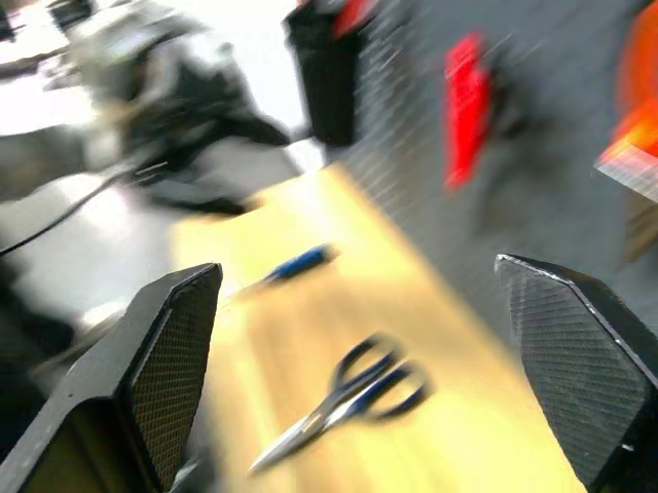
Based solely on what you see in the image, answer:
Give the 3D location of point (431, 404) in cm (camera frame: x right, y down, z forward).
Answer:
(9.9, 14.6, 37.1)

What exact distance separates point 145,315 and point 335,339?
15.09 inches

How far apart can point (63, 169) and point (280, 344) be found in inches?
10.54

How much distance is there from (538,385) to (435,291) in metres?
0.385

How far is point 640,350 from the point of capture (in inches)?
2.41

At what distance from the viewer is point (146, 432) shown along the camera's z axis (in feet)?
0.203

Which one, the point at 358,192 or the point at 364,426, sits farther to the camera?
the point at 358,192

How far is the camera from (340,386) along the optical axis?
0.395 meters

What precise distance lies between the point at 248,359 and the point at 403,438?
0.592ft

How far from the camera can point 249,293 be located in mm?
513

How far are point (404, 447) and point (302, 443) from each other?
9.0 cm

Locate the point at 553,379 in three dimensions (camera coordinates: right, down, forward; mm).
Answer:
(46, 27, 80)

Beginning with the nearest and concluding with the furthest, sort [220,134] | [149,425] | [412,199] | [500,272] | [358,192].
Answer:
[149,425] → [500,272] → [220,134] → [412,199] → [358,192]

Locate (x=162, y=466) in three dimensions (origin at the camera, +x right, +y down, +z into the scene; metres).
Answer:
(-0.027, 0.037, 0.067)

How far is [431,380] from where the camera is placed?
1.271ft

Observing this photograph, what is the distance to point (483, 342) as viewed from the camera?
40.5cm

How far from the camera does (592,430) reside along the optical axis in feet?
0.224

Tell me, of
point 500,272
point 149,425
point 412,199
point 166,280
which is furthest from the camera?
point 412,199

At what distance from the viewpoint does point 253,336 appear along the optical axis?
462 mm

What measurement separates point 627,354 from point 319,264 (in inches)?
18.52

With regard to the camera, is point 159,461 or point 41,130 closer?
point 159,461

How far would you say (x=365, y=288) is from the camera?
19.10 inches

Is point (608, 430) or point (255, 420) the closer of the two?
point (608, 430)
